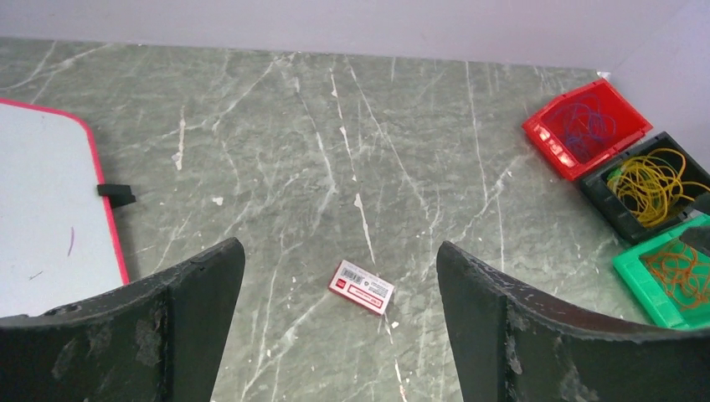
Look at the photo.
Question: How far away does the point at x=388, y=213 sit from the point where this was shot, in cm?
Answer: 49.2 centimeters

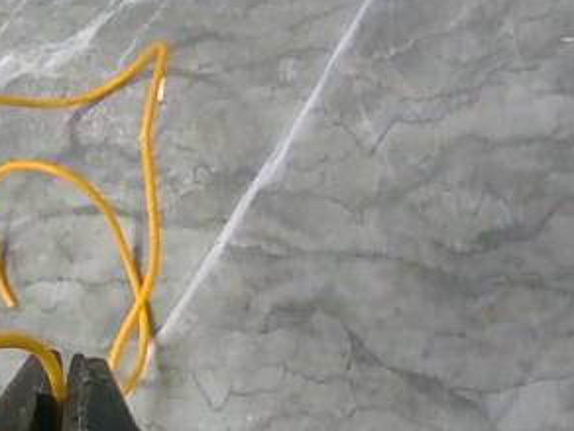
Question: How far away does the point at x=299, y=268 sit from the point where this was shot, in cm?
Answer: 18.3 centimeters

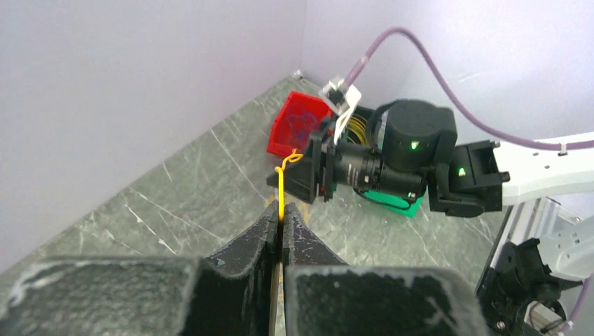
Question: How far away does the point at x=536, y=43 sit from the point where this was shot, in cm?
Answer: 57.3 centimeters

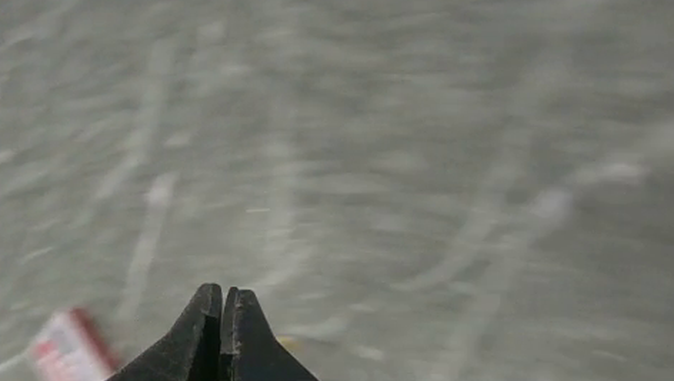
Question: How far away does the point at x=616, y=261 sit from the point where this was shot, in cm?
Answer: 28.3 centimeters

